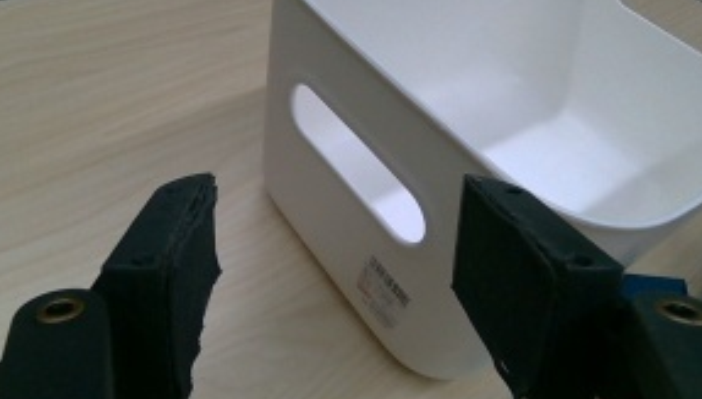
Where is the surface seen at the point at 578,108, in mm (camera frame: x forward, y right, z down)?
(404, 163, -66)

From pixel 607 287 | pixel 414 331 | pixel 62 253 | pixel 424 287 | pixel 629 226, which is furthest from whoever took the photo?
pixel 62 253

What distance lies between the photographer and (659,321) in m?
0.069

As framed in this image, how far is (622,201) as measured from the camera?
0.366 m

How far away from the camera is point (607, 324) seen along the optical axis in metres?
0.077

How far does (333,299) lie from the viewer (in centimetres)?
28.5

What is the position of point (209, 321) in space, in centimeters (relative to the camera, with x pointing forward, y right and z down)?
(26.3, -7.2, 6.2)

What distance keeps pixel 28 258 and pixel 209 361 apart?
0.369 feet

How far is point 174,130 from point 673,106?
316 mm

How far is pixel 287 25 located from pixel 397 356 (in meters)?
0.158

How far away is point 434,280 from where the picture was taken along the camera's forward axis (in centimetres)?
20.3

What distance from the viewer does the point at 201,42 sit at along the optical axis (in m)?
0.394

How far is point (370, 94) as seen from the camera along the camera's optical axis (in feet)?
0.603

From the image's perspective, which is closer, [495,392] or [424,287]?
[424,287]

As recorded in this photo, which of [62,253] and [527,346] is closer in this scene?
[527,346]

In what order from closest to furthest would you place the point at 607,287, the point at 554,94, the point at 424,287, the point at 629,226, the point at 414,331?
the point at 607,287, the point at 629,226, the point at 424,287, the point at 414,331, the point at 554,94

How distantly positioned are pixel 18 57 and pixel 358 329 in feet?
0.982

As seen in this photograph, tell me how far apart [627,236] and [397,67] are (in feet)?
0.750

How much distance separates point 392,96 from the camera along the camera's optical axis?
175 mm

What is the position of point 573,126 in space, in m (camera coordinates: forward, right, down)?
(0.405, 0.160, -0.054)

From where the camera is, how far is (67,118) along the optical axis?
0.324 m

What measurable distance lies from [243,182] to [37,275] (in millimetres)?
124

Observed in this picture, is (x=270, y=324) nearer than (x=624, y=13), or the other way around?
(x=270, y=324)
